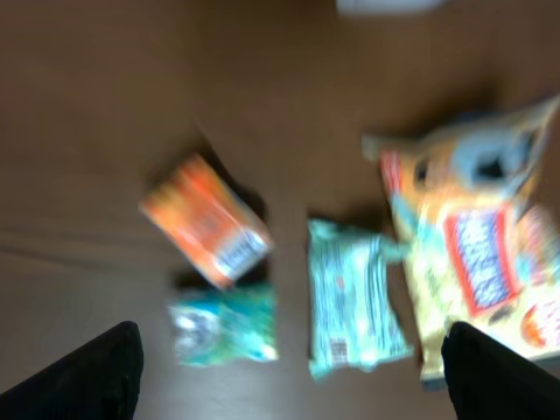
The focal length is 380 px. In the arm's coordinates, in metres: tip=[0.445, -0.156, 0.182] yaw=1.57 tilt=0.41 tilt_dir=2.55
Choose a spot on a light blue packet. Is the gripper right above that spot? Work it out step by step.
Light blue packet: pixel (358, 336)
Spot straight below the gripper: (229, 232)
Offset right in the picture ≈ 0.094 m
Offset up in the picture ≈ -0.081 m
Picture right, in the arm's axes = (cos(yaw), sin(yaw)) = (cos(1.57), sin(1.57)) = (0.001, 1.000)
Picture up, in the arm's axes = (-sin(yaw), cos(yaw)) = (-1.000, 0.001)
Move = offset right * picture right + offset up * picture up = 0.094 * (0.001, 1.000) + (-0.081) * (-1.000, 0.001) = (0.081, 0.094) m
Target = tip + move = (0.445, -0.156) + (0.081, 0.094) = (0.526, -0.062) m
Distance to move = sqrt(0.081^2 + 0.094^2) = 0.124 m
Lined up (within 0.02 m)? 0.124 >= 0.02, so no
